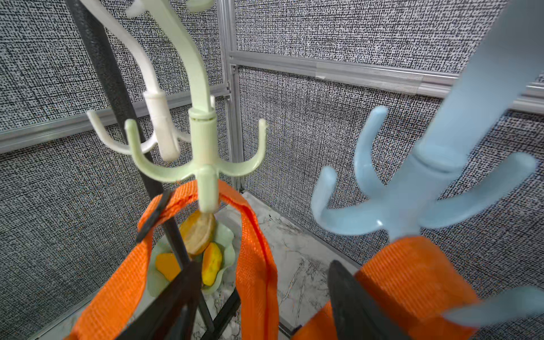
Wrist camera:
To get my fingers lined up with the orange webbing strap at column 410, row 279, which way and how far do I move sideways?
The side-to-side move that centers the gripper on the orange webbing strap at column 410, row 279 is 55 millimetres right.

